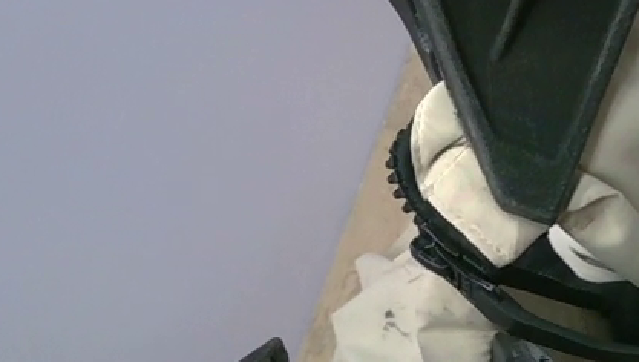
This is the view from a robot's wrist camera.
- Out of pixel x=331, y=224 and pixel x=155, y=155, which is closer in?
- Pixel x=155, y=155
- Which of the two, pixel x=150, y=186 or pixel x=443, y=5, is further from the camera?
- Pixel x=150, y=186
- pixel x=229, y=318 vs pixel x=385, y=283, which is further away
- Pixel x=229, y=318
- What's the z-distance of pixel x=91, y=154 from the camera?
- 0.694 meters
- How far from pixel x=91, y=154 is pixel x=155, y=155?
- 0.062 meters
